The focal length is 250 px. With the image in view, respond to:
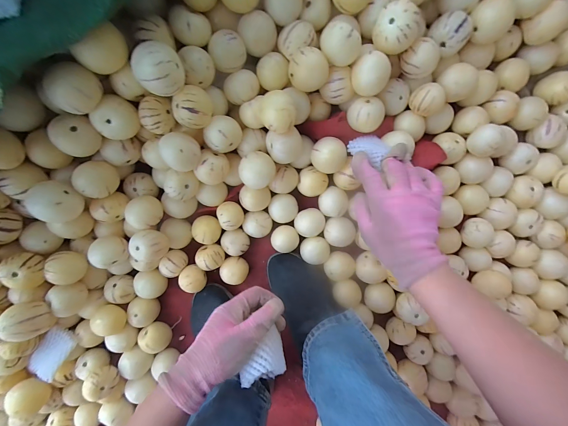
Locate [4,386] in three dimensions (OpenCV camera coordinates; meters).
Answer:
(-0.435, 0.270, 0.396)

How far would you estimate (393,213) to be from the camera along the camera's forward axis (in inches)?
11.21

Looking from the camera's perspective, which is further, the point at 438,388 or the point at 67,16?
the point at 438,388

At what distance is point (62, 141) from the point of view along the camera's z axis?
0.30m

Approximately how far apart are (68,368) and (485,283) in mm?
695

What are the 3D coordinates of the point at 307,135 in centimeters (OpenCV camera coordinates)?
(3.6, -11.9, 39.2)

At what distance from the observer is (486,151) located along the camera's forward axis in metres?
0.38

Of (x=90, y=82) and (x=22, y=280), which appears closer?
(x=90, y=82)

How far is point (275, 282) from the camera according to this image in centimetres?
43.2

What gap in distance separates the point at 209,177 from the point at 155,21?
0.18 metres

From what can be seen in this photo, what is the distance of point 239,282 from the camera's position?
16.64 inches

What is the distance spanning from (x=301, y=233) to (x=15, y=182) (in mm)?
384

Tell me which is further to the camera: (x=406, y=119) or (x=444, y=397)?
(x=444, y=397)

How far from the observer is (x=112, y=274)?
425mm

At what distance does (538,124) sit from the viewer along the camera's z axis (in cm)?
40.0

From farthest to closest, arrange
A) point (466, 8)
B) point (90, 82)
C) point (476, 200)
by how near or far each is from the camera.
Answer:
point (476, 200)
point (466, 8)
point (90, 82)

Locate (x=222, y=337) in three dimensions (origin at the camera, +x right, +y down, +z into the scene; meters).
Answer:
(-0.062, 0.125, 0.255)

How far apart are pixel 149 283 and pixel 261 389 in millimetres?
239

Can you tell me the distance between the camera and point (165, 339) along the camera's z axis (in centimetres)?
44.3

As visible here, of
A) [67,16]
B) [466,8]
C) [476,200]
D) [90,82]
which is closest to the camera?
[67,16]

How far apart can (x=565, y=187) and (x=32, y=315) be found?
0.80 m

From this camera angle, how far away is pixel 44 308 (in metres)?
0.37

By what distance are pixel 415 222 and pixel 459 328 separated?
4.42 inches
